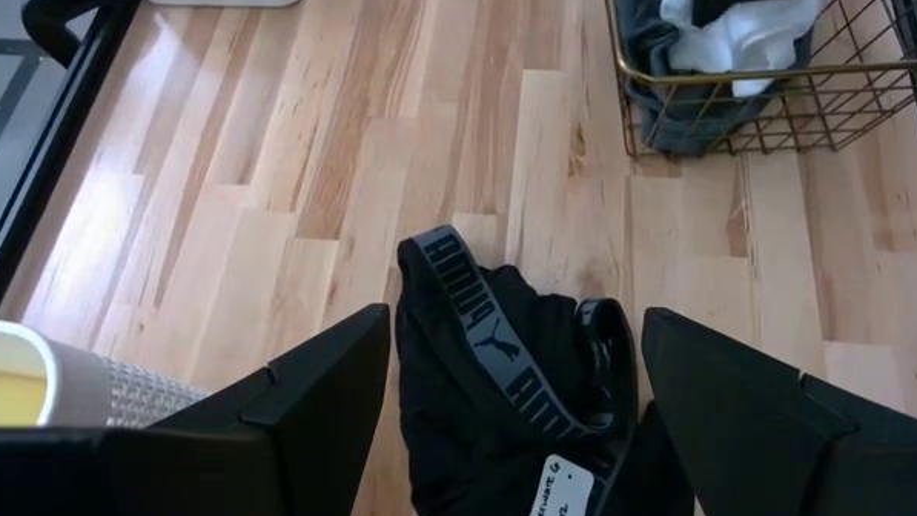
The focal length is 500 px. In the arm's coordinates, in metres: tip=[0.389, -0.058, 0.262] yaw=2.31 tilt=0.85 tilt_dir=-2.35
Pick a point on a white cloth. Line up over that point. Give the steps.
White cloth: pixel (744, 42)
Going straight down, the gripper lands at: (513, 453)
Error right in the picture ≈ 0.171 m
Error up in the picture ≈ 0.257 m
Picture right, in the arm's axes = (cos(yaw), sin(yaw)) = (cos(2.31), sin(2.31)) = (-0.674, 0.739)
Picture up, in the arm's axes = (-sin(yaw), cos(yaw)) = (-0.739, -0.674)
Move = error right × picture right + error up × picture up = 0.171 × (-0.674, 0.739) + 0.257 × (-0.739, -0.674) = (-0.305, -0.047) m
Goal = tip + move = (0.389, -0.058) + (-0.305, -0.047) = (0.084, -0.105) m
Length of the move = √((-0.305)² + (-0.047)²) = 0.309 m
Lined up before moving (within 0.02 m)? 0.309 ≥ 0.02, so no
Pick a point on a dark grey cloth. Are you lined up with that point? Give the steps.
Dark grey cloth: pixel (682, 126)
Going straight down, the gripper lands at: (513, 453)
Error right in the picture ≈ 0.137 m
Error up in the picture ≈ 0.228 m
Picture right, in the arm's axes = (cos(yaw), sin(yaw)) = (cos(2.31), sin(2.31)) = (-0.674, 0.739)
Picture up, in the arm's axes = (-sin(yaw), cos(yaw)) = (-0.739, -0.674)
Move = error right × picture right + error up × picture up = 0.137 × (-0.674, 0.739) + 0.228 × (-0.739, -0.674) = (-0.261, -0.052) m
Goal = tip + move = (0.389, -0.058) + (-0.261, -0.052) = (0.128, -0.110) m
Length of the move = √((-0.261)² + (-0.052)²) = 0.266 m
Lined up (within 0.02 m)? 0.266 ≥ 0.02, so no
